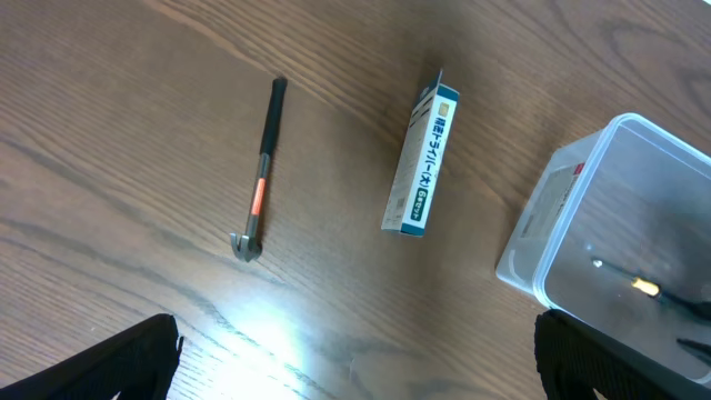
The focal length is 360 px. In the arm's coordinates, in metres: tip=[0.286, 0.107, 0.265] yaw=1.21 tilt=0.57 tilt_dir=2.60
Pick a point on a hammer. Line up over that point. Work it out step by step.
Hammer: pixel (246, 243)
Where the gripper would land: (324, 261)
Gap right in the image ≈ -0.070 m
Gap up in the image ≈ 0.018 m
Image right, in the arm's axes = (cos(yaw), sin(yaw)) = (cos(1.21), sin(1.21)) = (0.353, 0.936)
Image up, in the arm's axes = (-sin(yaw), cos(yaw)) = (-0.936, 0.353)
Move = gap right * image right + gap up * image up = -0.070 * (0.353, 0.936) + 0.018 * (-0.936, 0.353) = (-0.042, -0.059) m
Target = tip + move = (0.286, 0.107) + (-0.042, -0.059) = (0.244, 0.048) m
Distance to move = sqrt((-0.042)^2 + (-0.059)^2) = 0.072 m
Lined up already (within 0.02 m)? 0.072 >= 0.02, so no
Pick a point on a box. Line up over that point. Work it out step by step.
Box: pixel (436, 105)
Where the gripper would land: (324, 261)
Gap right in the image ≈ 0.091 m
Gap up in the image ≈ 0.139 m
Image right, in the arm's axes = (cos(yaw), sin(yaw)) = (cos(1.21), sin(1.21)) = (0.353, 0.936)
Image up, in the arm's axes = (-sin(yaw), cos(yaw)) = (-0.936, 0.353)
Move = gap right * image right + gap up * image up = 0.091 * (0.353, 0.936) + 0.139 * (-0.936, 0.353) = (-0.098, 0.134) m
Target = tip + move = (0.286, 0.107) + (-0.098, 0.134) = (0.188, 0.241) m
Distance to move = sqrt((-0.098)^2 + 0.134^2) = 0.166 m
Lined up already (within 0.02 m)? 0.166 >= 0.02, so no
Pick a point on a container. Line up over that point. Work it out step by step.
Container: pixel (618, 209)
Where the gripper would land: (324, 261)
Gap right in the image ≈ 0.331 m
Gap up in the image ≈ 0.060 m
Image right, in the arm's axes = (cos(yaw), sin(yaw)) = (cos(1.21), sin(1.21)) = (0.353, 0.936)
Image up, in the arm's axes = (-sin(yaw), cos(yaw)) = (-0.936, 0.353)
Move = gap right * image right + gap up * image up = 0.331 * (0.353, 0.936) + 0.060 * (-0.936, 0.353) = (0.061, 0.331) m
Target = tip + move = (0.286, 0.107) + (0.061, 0.331) = (0.347, 0.438) m
Distance to move = sqrt(0.061^2 + 0.331^2) = 0.337 m
Lined up already (within 0.02 m)? 0.337 >= 0.02, so no
